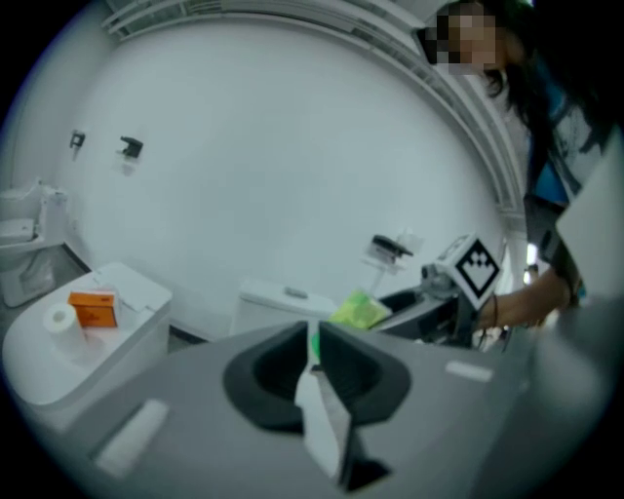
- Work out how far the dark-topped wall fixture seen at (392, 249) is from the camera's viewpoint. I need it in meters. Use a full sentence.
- The dark-topped wall fixture seen at (392, 249) has a depth from the camera of 0.877 meters.
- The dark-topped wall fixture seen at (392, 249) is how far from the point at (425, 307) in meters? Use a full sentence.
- The dark-topped wall fixture seen at (392, 249) lies at a distance from the point at (425, 307) of about 0.840 meters.
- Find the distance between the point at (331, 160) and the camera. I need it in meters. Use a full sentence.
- Judging by eye, the point at (331, 160) is 0.738 meters from the camera.
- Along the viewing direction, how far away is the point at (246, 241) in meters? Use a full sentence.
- The camera is separated from the point at (246, 241) by 0.720 meters.
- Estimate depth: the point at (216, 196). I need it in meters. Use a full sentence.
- In camera coordinates, the point at (216, 196) has a depth of 0.650 meters.
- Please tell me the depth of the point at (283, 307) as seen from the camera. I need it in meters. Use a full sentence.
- Looking through the camera, the point at (283, 307) is about 0.437 meters away.
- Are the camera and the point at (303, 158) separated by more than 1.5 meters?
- Nope.
